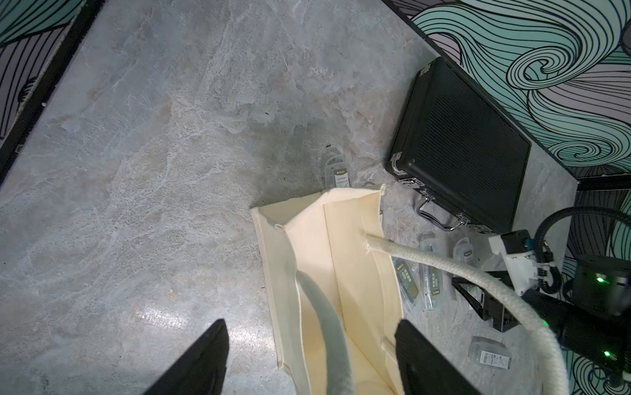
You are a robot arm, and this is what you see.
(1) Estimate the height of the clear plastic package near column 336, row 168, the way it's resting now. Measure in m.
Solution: 0.017 metres
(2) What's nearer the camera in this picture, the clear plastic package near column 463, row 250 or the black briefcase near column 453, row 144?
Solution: the black briefcase
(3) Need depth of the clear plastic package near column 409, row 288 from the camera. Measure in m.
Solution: 0.428 metres
